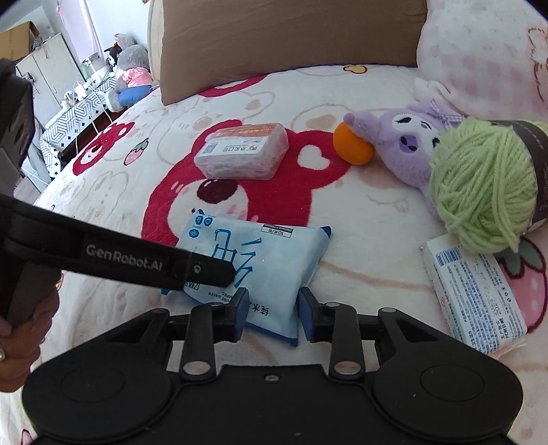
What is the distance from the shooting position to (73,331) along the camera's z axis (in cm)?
19.4

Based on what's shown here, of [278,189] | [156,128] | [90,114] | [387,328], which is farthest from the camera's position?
[90,114]

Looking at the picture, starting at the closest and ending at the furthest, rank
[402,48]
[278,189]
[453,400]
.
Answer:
[453,400], [278,189], [402,48]

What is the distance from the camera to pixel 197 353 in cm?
6.1

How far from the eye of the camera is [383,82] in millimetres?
269

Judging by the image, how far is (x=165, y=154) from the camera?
36.6 cm

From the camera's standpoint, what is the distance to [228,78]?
44.7 centimetres

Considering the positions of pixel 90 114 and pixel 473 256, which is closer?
pixel 473 256

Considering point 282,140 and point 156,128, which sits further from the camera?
point 156,128

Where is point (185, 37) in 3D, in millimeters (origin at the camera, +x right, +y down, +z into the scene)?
(-188, -432, 404)

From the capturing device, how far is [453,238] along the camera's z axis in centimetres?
12.4

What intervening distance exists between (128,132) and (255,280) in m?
0.60

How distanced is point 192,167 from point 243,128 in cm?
9.0

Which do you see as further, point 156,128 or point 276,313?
point 156,128

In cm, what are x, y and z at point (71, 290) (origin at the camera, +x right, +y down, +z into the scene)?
(-25.3, 6.9, 24.1)

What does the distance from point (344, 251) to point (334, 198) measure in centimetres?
5.1

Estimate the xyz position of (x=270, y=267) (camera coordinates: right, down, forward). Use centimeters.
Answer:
(-0.1, 1.8, 14.7)

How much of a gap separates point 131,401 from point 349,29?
43.4 cm

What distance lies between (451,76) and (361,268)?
0.23 metres

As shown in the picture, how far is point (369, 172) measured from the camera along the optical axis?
20.0 cm

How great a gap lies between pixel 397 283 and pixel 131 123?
0.72m

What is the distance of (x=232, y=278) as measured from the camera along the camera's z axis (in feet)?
0.52

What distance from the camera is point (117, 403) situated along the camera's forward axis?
0.04 m
